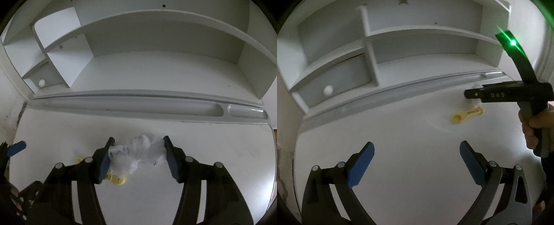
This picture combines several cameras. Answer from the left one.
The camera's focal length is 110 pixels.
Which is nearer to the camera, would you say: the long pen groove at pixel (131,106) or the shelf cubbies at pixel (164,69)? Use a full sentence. Of the long pen groove at pixel (131,106) and the shelf cubbies at pixel (164,69), the shallower in depth is the long pen groove.
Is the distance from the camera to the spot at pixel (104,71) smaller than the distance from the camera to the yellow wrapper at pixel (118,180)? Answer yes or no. No.
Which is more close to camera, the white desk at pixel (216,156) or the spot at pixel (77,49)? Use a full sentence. Of the white desk at pixel (216,156) and the spot at pixel (77,49), the shallower in depth is the white desk at pixel (216,156).
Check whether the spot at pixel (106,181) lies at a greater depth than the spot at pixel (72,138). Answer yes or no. No.
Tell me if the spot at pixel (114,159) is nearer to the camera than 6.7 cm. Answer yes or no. No.
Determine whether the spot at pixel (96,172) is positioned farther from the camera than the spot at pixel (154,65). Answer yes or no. No.
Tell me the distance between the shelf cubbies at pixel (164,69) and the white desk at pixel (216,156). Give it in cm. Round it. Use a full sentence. The estimated distance from the white desk at pixel (216,156) to the shelf cubbies at pixel (164,69) is 18 cm.
